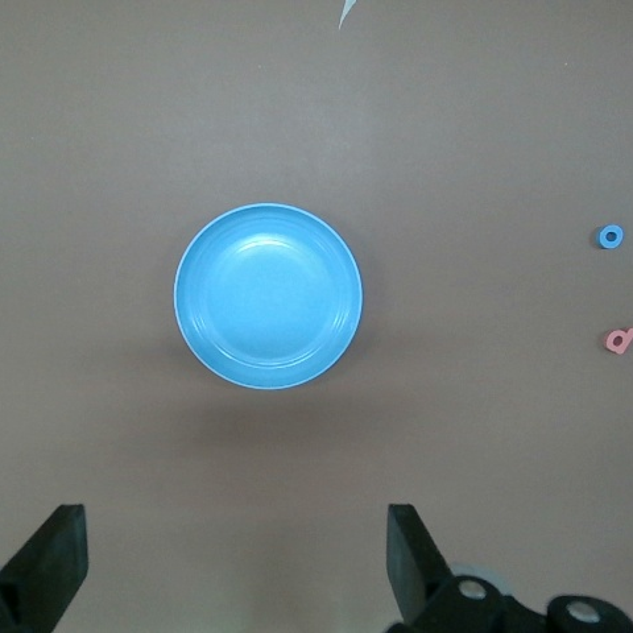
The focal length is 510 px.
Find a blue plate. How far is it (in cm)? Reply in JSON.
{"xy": [268, 293], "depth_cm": 55.2}
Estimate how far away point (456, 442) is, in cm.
58.7
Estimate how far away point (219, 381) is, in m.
0.578
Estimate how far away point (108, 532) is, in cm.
61.4
